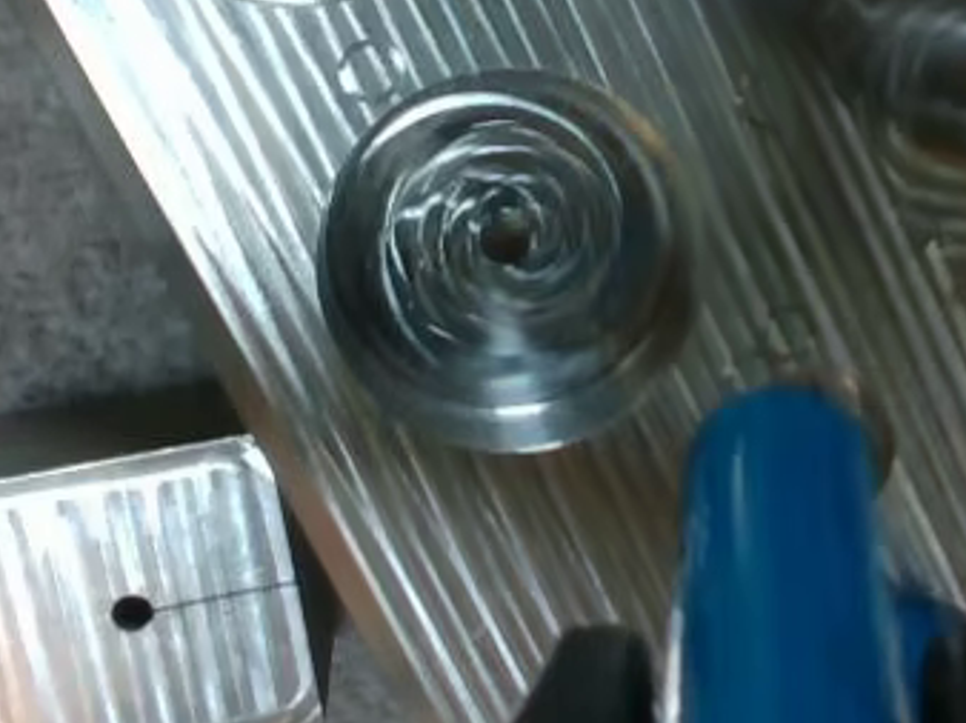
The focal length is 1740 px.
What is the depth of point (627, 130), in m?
0.185
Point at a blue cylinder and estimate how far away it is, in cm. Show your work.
Position in the image: (795, 695)
Opposite edges: (678, 648), (901, 648)
Size in pixels = 901 - 678 = 223 px
Actual size ~ 1.4 cm
Depth = focal length * actual size / size in pixels = 1740 * 1.4 / 223 = 10.9 cm
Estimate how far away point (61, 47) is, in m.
0.174
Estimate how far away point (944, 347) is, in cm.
19.4
